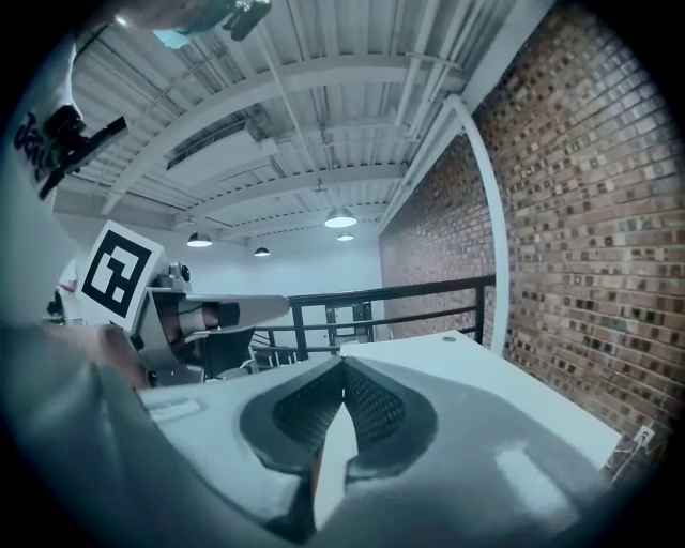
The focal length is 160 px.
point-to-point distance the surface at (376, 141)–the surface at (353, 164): 66 centimetres.
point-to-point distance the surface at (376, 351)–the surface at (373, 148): 281 centimetres.
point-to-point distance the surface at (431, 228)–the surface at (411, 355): 207 centimetres.
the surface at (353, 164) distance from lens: 260 centimetres.
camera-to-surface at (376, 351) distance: 67 centimetres.
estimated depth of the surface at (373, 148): 216 centimetres.
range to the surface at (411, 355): 59 centimetres.
